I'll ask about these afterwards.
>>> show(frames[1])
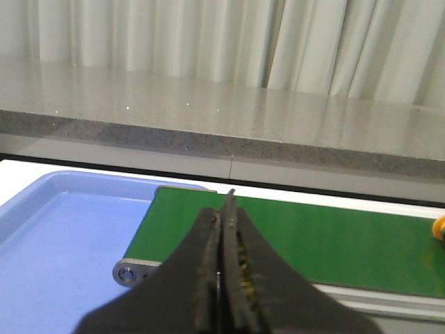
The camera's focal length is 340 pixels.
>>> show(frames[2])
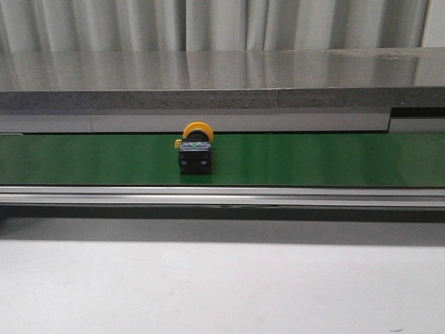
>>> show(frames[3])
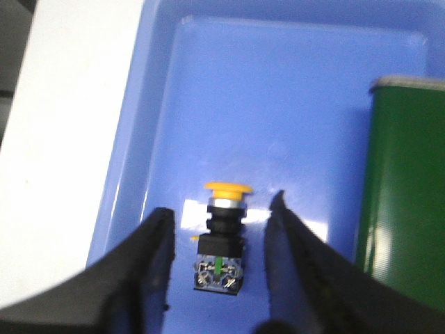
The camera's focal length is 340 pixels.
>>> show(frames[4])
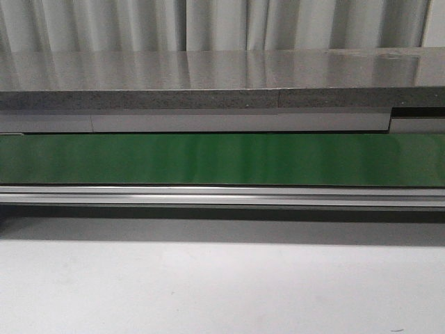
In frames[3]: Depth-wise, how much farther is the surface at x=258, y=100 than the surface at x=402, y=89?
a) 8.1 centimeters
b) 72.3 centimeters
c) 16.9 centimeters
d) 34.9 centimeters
a

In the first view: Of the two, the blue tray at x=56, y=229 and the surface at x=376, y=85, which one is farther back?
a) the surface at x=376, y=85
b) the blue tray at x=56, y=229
a

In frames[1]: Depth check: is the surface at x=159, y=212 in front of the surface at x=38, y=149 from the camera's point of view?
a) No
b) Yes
b

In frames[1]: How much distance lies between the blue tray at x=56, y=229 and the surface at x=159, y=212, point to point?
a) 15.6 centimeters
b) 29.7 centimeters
a

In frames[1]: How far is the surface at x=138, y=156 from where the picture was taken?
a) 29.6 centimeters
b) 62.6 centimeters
b

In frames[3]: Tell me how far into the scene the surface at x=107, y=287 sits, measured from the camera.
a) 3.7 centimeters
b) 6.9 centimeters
b

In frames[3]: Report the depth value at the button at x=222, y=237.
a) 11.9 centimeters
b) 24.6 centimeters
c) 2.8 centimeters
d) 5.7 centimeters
b

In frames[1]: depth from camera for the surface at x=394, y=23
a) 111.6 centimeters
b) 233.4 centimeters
a

